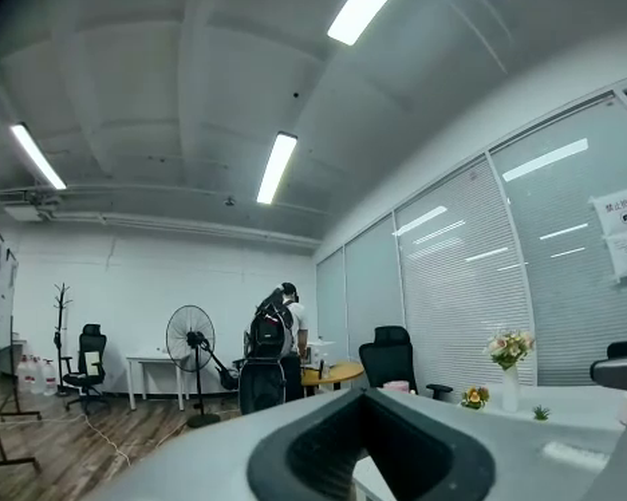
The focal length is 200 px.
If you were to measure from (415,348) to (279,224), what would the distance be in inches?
126.11

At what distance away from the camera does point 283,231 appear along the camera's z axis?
3.908 m

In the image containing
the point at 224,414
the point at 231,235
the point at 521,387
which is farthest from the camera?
the point at 231,235

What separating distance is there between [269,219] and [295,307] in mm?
2660

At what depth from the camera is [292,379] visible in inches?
45.85

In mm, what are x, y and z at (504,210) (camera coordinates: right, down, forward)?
(1202, -323, 966)

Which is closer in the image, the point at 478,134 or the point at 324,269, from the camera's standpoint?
the point at 478,134

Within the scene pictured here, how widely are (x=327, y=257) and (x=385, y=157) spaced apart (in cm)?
175.5

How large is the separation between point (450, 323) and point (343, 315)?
1.605m

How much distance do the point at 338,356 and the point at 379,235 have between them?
178.8 cm

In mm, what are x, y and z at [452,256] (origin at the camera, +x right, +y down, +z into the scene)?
(1030, 12, 1298)

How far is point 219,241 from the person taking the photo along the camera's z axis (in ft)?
11.372

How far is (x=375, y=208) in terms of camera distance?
2317mm

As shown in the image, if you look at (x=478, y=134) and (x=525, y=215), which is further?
(x=478, y=134)

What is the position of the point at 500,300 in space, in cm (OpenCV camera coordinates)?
(114.0, 26.9, 88.6)

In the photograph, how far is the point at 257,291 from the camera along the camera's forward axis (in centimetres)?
337.9

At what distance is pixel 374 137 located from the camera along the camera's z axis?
8.138 ft

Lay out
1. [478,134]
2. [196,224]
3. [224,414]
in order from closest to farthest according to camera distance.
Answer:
[478,134] → [224,414] → [196,224]

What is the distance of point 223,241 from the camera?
3493 millimetres

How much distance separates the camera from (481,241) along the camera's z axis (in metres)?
1.093

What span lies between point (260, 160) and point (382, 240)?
7.198 ft

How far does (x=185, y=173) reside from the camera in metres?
3.243
